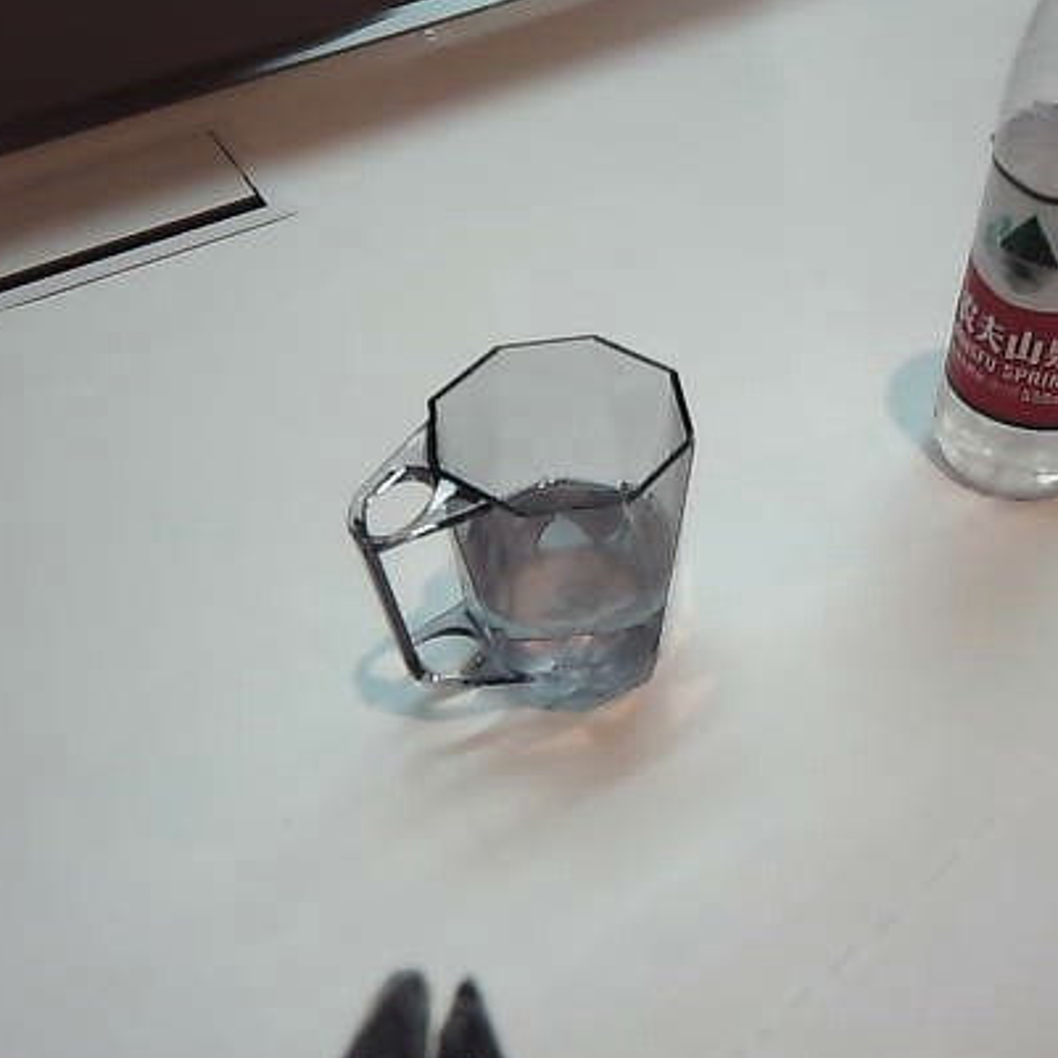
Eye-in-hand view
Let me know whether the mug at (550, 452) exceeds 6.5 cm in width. yep
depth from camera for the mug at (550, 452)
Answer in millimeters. approx. 403 mm
